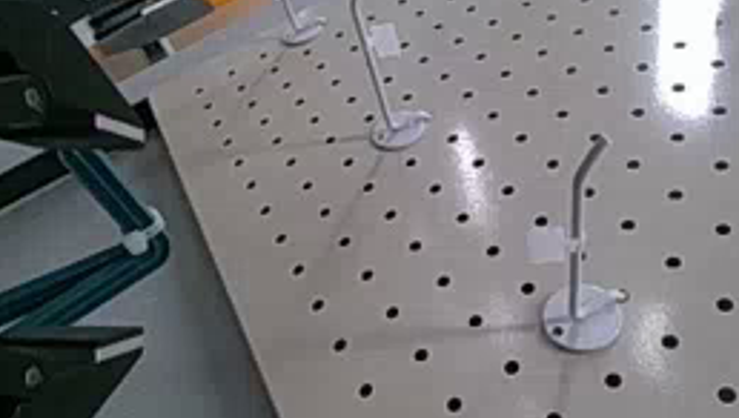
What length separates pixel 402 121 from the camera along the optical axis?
1.279ft

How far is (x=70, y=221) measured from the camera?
0.48 metres

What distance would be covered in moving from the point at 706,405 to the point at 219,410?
0.750 feet

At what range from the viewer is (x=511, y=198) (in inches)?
12.68

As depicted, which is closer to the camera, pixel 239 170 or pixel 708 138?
pixel 708 138

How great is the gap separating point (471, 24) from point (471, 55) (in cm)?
3.9

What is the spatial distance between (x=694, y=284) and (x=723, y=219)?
0.133ft

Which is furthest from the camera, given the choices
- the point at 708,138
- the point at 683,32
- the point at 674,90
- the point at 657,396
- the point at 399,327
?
the point at 683,32

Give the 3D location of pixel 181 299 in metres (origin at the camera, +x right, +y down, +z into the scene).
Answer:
(-0.115, 0.056, 0.386)

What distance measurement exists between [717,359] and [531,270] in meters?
0.09

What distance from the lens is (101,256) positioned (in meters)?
0.26

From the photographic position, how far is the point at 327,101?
43.5cm

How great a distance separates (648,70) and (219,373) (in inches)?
11.80

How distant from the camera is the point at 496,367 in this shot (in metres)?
0.26

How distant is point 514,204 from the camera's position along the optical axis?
0.32 metres

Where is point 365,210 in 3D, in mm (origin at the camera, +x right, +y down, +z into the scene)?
(-2, 1, 350)

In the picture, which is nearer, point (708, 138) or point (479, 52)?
point (708, 138)

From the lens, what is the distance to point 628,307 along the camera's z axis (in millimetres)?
259

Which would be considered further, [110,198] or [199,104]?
[199,104]

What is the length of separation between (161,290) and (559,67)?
0.939 feet

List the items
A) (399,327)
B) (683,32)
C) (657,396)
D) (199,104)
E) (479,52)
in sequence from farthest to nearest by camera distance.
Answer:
(199,104) → (479,52) → (683,32) → (399,327) → (657,396)

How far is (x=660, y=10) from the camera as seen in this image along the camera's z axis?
1.289ft

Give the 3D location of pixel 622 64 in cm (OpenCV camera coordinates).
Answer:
(15.2, -8.7, 36.8)
